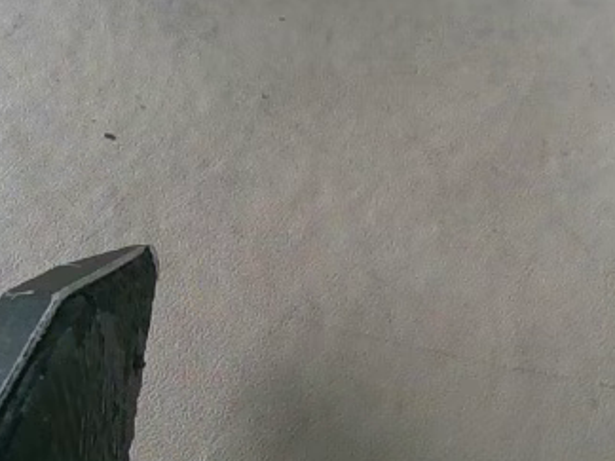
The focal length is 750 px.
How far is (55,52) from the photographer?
0.133 m

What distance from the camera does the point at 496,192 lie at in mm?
127

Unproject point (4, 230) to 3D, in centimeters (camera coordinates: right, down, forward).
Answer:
(-4.6, 0.0, 11.8)

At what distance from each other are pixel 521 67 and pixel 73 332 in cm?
9.9

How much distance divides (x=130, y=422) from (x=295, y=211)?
45 millimetres

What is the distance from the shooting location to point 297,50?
0.137m

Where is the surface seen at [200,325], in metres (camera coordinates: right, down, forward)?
(-0.016, 0.014, 0.115)

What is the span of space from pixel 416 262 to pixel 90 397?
59mm

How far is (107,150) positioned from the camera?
0.413 feet

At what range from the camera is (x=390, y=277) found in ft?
0.393

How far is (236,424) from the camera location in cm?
10.8

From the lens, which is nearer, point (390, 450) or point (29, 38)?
point (390, 450)

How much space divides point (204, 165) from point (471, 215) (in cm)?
4.5

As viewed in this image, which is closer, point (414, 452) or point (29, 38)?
point (414, 452)

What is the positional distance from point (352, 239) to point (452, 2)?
0.180 ft

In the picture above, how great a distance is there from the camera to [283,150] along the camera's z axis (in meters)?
0.129

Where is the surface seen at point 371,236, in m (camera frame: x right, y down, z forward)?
(0.011, 0.001, 0.123)

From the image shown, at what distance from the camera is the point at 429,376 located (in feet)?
0.369

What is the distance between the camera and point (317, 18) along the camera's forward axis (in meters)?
0.140

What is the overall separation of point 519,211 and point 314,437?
0.051 metres
